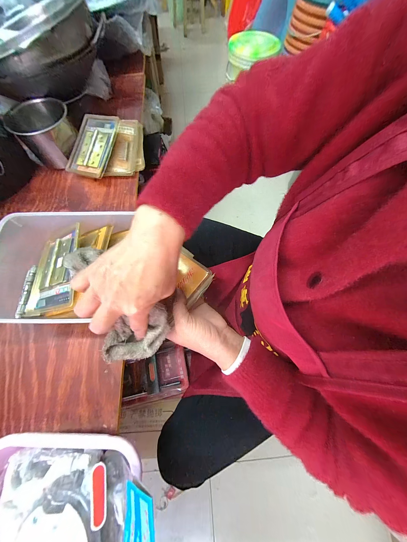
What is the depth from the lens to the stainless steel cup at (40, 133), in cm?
51.3
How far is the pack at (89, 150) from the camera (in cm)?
50.8
